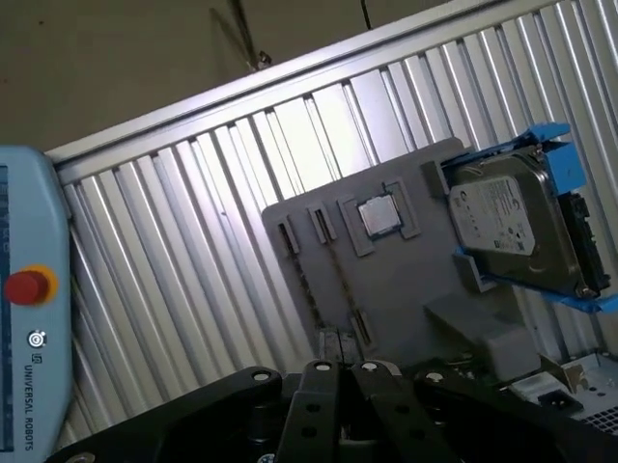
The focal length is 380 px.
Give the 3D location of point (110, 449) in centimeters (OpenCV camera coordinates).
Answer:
(-4.0, 4.2, 7.5)

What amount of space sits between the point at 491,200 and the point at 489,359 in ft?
0.378

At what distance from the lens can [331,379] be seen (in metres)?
0.104

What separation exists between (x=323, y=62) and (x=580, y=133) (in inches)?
10.45

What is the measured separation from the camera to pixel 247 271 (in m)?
0.376

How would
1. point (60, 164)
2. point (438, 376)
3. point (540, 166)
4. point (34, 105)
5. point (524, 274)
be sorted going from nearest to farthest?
point (438, 376) < point (540, 166) < point (524, 274) < point (60, 164) < point (34, 105)

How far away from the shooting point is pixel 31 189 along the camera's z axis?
1.094 feet

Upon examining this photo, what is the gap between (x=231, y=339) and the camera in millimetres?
379

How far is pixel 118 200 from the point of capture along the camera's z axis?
368mm

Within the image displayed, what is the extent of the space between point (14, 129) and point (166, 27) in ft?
1.755

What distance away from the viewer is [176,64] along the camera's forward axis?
110.9 cm

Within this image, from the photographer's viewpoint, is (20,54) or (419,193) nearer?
(419,193)

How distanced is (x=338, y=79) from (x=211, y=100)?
0.123 metres

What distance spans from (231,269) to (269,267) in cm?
3.8

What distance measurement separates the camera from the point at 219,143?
36.8 cm

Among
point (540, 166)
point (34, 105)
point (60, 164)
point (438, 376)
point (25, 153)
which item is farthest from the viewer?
point (34, 105)

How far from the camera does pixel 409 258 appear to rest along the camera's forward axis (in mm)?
371

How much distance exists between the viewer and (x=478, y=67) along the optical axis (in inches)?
14.55

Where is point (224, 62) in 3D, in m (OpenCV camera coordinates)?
(-0.250, -0.511, 1.113)

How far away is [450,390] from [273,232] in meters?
0.276

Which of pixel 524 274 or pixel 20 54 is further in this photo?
pixel 20 54

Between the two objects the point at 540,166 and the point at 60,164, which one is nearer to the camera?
the point at 540,166

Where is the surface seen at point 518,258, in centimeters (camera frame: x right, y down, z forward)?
(15.4, 1.7, 28.1)
